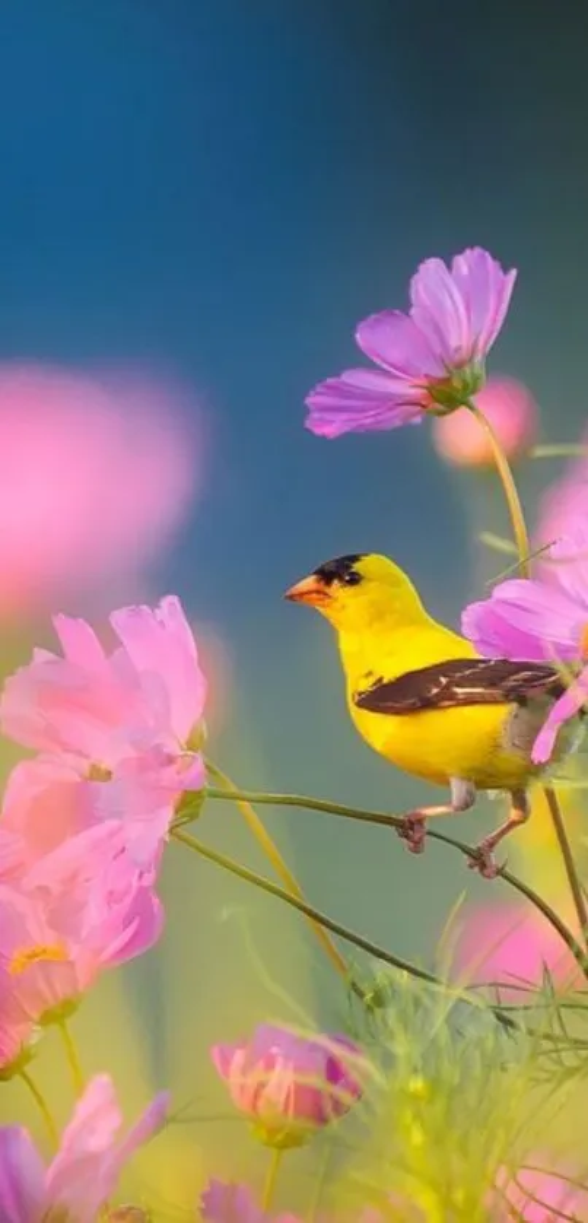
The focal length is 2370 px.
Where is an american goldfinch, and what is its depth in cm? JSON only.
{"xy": [434, 693], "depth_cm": 67.6}
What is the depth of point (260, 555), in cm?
69.8
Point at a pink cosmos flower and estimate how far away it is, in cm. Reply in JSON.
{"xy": [419, 349], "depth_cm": 68.4}
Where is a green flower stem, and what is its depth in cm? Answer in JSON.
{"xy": [299, 907], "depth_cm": 67.2}
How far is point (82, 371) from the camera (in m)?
0.698
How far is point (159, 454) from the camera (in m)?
0.698
